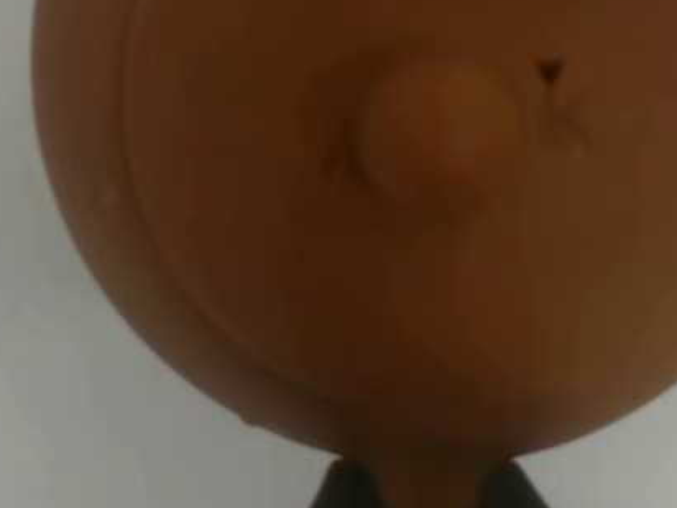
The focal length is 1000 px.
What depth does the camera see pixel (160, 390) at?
Roughly 22.3 centimetres.

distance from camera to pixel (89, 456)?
Maybe 23.1 centimetres.

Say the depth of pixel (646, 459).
That's 21.0 centimetres.

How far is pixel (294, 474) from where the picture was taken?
About 22.0 centimetres.

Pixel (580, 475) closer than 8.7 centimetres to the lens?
No.

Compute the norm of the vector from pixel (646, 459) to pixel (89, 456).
Just about 12.3 centimetres.

